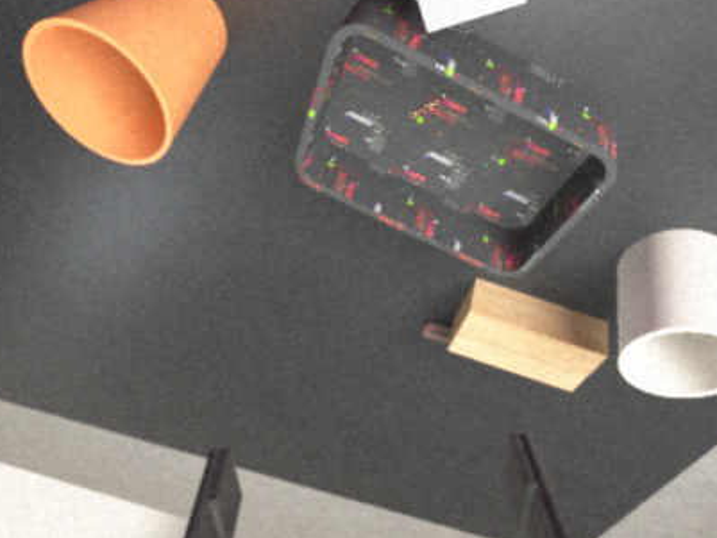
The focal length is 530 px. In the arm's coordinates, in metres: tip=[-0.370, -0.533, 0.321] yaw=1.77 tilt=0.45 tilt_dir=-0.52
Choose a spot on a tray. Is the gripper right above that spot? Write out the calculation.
Tray: pixel (456, 147)
Spot straight below the gripper: (500, 13)
Error right in the picture ≈ -0.015 m
Error up in the picture ≈ -0.083 m
Picture right, in the arm's axes = (cos(yaw), sin(yaw)) = (cos(1.77), sin(1.77)) = (-0.198, 0.980)
Picture up, in the arm's axes = (-sin(yaw), cos(yaw)) = (-0.980, -0.198)
Move = error right × picture right + error up × picture up = -0.015 × (-0.198, 0.980) + (-0.083) × (-0.980, -0.198) = (0.084, 0.002) m
Goal = tip + move = (-0.370, -0.533) + (0.084, 0.002) = (-0.286, -0.531) m
Distance to move = √(0.084² + 0.002²) = 0.084 m
Lined up (within 0.02 m)? 0.084 ≥ 0.02, so no
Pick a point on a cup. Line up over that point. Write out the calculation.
Cup: pixel (109, 84)
Spot straight below the gripper: (500, 13)
Error right in the picture ≈ -0.221 m
Error up in the picture ≈ -0.038 m
Picture right, in the arm's axes = (cos(yaw), sin(yaw)) = (cos(1.77), sin(1.77)) = (-0.198, 0.980)
Picture up, in the arm's axes = (-sin(yaw), cos(yaw)) = (-0.980, -0.198)
Move = error right × picture right + error up × picture up = -0.221 × (-0.198, 0.980) + (-0.038) × (-0.980, -0.198) = (0.081, -0.209) m
Goal = tip + move = (-0.370, -0.533) + (0.081, -0.209) = (-0.289, -0.742) m
Distance to move = √(0.081² + (-0.209)²) = 0.224 m
Lined up to begin with (within 0.02 m)? 0.224 ≥ 0.02, so no
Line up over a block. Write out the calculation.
Block: pixel (528, 335)
Spot straight below the gripper: (500, 13)
Error right in the picture ≈ 0.062 m
Error up in the picture ≈ -0.220 m
Picture right, in the arm's axes = (cos(yaw), sin(yaw)) = (cos(1.77), sin(1.77)) = (-0.198, 0.980)
Picture up, in the arm's axes = (-sin(yaw), cos(yaw)) = (-0.980, -0.198)
Move = error right × picture right + error up × picture up = 0.062 × (-0.198, 0.980) + (-0.220) × (-0.980, -0.198) = (0.203, 0.104) m
Goal = tip + move = (-0.370, -0.533) + (0.203, 0.104) = (-0.167, -0.429) m
Distance to move = √(0.203² + 0.104²) = 0.228 m
Lined up to begin with (within 0.02 m)? 0.228 ≥ 0.02, so no
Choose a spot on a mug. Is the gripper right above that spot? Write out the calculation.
Mug: pixel (682, 299)
Spot straight below the gripper: (500, 13)
Error right in the picture ≈ 0.135 m
Error up in the picture ≈ -0.124 m
Picture right, in the arm's axes = (cos(yaw), sin(yaw)) = (cos(1.77), sin(1.77)) = (-0.198, 0.980)
Picture up, in the arm's axes = (-sin(yaw), cos(yaw)) = (-0.980, -0.198)
Move = error right × picture right + error up × picture up = 0.135 × (-0.198, 0.980) + (-0.124) × (-0.980, -0.198) = (0.095, 0.157) m
Goal = tip + move = (-0.370, -0.533) + (0.095, 0.157) = (-0.275, -0.376) m
Distance to move = √(0.095² + 0.157²) = 0.184 m
Lined up (within 0.02 m)? 0.184 ≥ 0.02, so no
